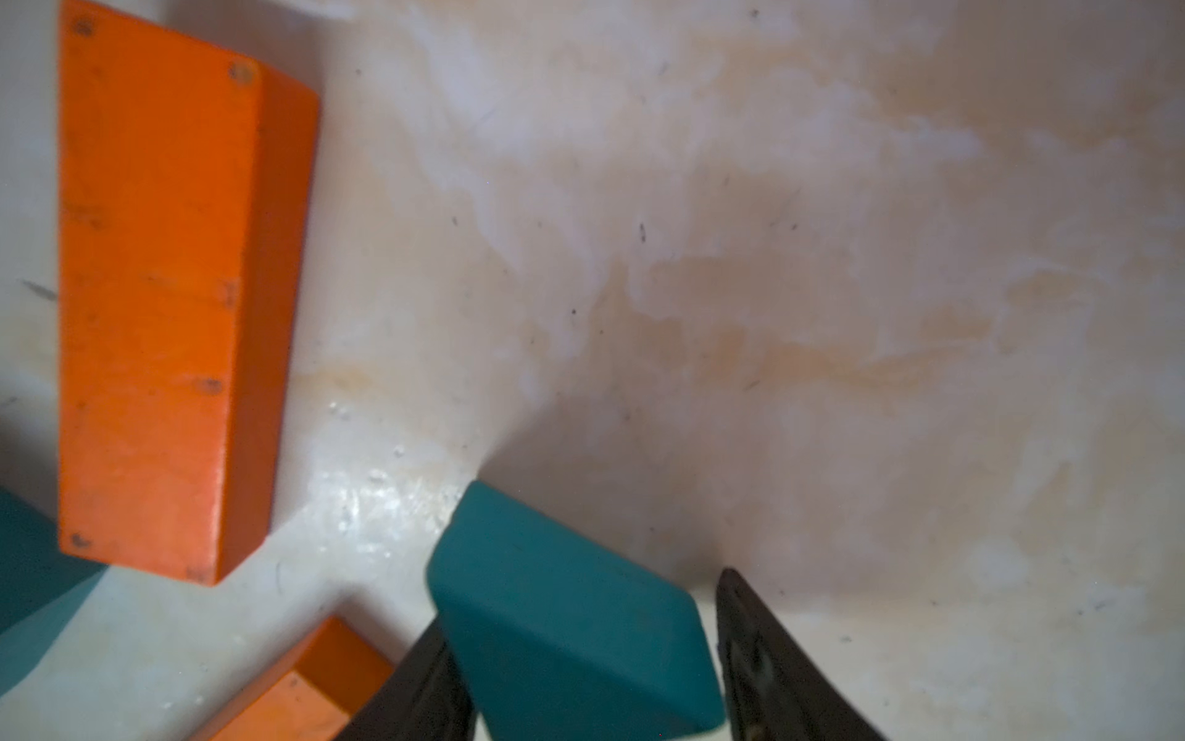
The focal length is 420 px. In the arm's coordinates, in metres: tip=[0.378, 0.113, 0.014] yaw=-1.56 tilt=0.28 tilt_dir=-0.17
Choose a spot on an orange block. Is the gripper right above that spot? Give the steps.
Orange block: pixel (187, 132)
Spot straight below the gripper: (593, 588)
Gap right in the picture ≈ -0.066 m
Gap up in the picture ≈ 0.089 m
Picture right, in the arm's axes = (cos(yaw), sin(yaw)) = (cos(-1.56), sin(-1.56)) = (0.011, -1.000)
Picture up, in the arm's axes = (-sin(yaw), cos(yaw)) = (1.000, 0.011)
Move = gap right × picture right + gap up × picture up = -0.066 × (0.011, -1.000) + 0.089 × (1.000, 0.011) = (0.088, 0.067) m
Target = tip + move = (0.378, 0.113) + (0.088, 0.067) = (0.466, 0.180) m
Distance to move = √(0.088² + 0.067²) = 0.111 m
Lined up (within 0.02 m)? 0.111 ≥ 0.02, so no
